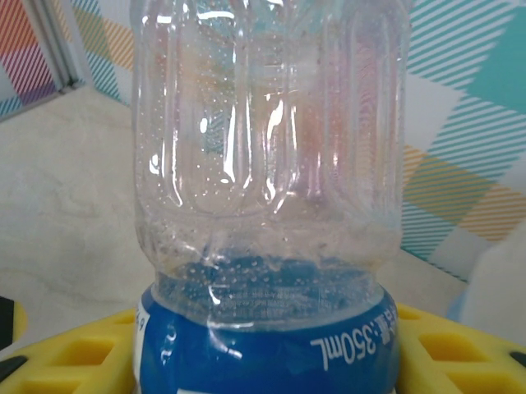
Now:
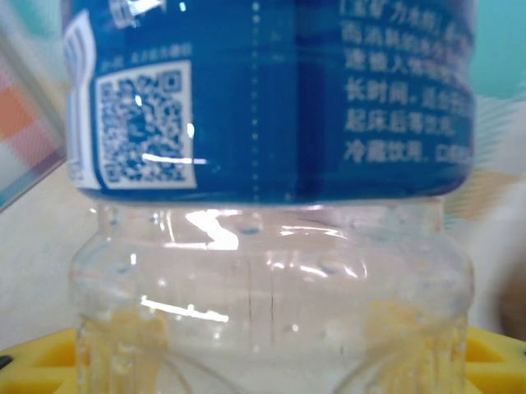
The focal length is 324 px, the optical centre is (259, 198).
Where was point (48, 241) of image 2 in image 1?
[33, 172]
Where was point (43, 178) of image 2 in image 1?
[33, 106]
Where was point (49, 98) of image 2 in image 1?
[58, 23]
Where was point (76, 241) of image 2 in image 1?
[65, 178]
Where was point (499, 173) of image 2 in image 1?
[511, 189]
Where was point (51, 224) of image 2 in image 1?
[38, 155]
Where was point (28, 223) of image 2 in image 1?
[11, 149]
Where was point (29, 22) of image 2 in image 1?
out of view
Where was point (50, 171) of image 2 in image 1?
[42, 102]
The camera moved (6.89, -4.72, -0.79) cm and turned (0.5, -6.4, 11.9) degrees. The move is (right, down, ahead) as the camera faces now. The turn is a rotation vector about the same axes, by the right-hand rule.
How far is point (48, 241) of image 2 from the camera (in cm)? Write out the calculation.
In image 1: (33, 172)
Lens distortion: small
With the camera's turn undone = (33, 172) rotated by (-0.5, 6.4, -11.9) degrees = (83, 217)
Shift in x = 83 - 48 = 35 px
Pixels from centre = 83 - 259 = -176 px
Depth = (focal length * move right - pixels from centre * move ahead) / shift = (324 * 6.89 - (-176) * (-0.79)) / 35 = (2232.36 - 139.04) / 35 = 2093.32 / 35 = 59.8 cm
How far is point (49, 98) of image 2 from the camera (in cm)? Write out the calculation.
In image 1: (58, 23)
Lens distortion: small
With the camera's turn undone = (58, 23) rotated by (-0.5, 6.4, -11.9) degrees = (77, 76)
Shift in x = 77 - 49 = 28 px
Pixels from centre = 77 - 259 = -182 px
Depth = (focal length * move right - pixels from centre * move ahead) / shift = (324 * 6.89 - (-182) * (-0.79)) / 28 = (2232.36 - 143.78) / 28 = 2088.58 / 28 = 74.6 cm
